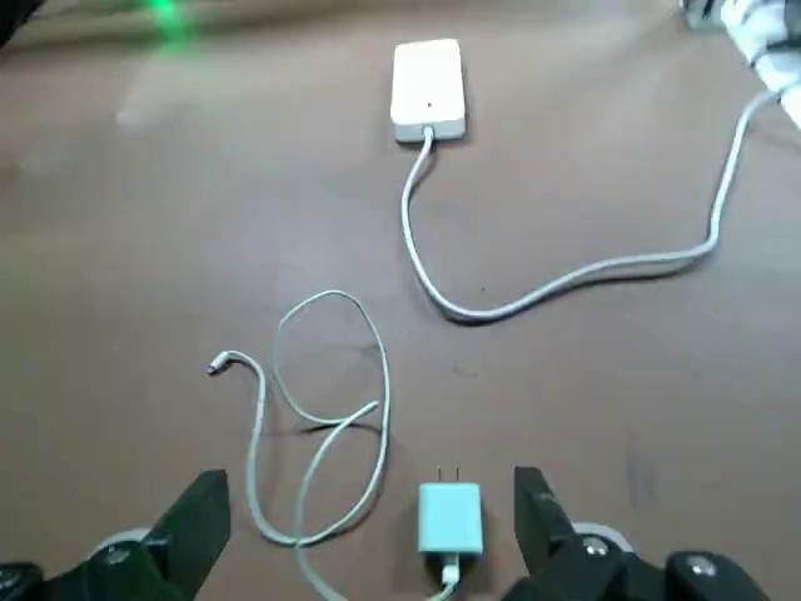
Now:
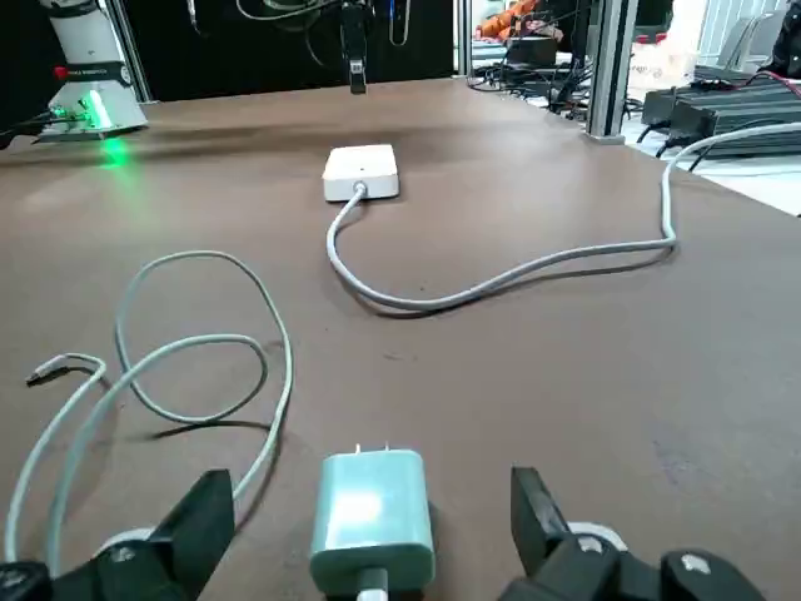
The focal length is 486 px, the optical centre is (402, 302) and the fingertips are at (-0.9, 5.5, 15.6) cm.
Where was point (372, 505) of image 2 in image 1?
[449, 523]
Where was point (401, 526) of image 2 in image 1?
[466, 537]
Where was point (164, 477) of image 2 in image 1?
[321, 467]
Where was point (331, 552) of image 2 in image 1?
[428, 551]
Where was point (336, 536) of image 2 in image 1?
[430, 542]
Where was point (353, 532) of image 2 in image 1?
[439, 540]
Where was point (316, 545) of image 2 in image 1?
[419, 545]
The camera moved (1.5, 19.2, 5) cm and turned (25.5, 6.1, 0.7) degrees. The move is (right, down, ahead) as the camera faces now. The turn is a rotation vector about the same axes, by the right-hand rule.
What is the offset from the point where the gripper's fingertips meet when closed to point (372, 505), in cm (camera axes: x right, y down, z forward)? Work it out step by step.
Match in image 1: (449, 523)
Lens distortion: small
Without the rotation = (449, 523) rotated by (-25.5, -6.1, -0.7) degrees = (410, 876)
Parallax in y = 876 - 505 = 371 px
Pixels from centre = 876 - 302 = 574 px
Depth = (focal length * move down - pixels from centre * move ahead) / parallax = (486 * 19.2 - 574 * 5) / 371 = (9331.2 - 2870) / 371 = 6461.2 / 371 = 17.4 cm
Right of the camera = (x - centre x) * depth / focal length = (372 - 402) * 17.4 / 486 = -1.1 cm
Down from the camera = (y - centre y) * depth / focal length = (505 - 302) * 17.4 / 486 = 7.3 cm
Offset = (right, down, depth) - fingertips = (-1.1, 7.3, 17.4) - (-0.9, 5.5, 15.6) = (-0.2, 1.8, 1.8) cm
Between the fingers? no
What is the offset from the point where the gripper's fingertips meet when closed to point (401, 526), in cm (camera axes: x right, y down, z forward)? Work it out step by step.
Match in image 1: (466, 537)
Lens distortion: small
Without the rotation = (466, 537) rotated by (-25.5, -6.1, -0.7) degrees = (435, 902)
Parallax in y = 902 - 526 = 376 px
Pixels from centre = 902 - 302 = 600 px
Depth = (focal length * move down - pixels from centre * move ahead) / parallax = (486 * 19.2 - 600 * 5) / 376 = (9331.2 - 3000) / 376 = 6331.2 / 376 = 16.8 cm
Right of the camera = (x - centre x) * depth / focal length = (401 - 402) * 16.8 / 486 = 0.0 cm
Down from the camera = (y - centre y) * depth / focal length = (526 - 302) * 16.8 / 486 = 7.7 cm
Offset = (right, down, depth) - fingertips = (0.0, 7.7, 16.8) - (-0.9, 5.5, 15.6) = (0.9, 2.2, 1.2) cm
Between the fingers? no
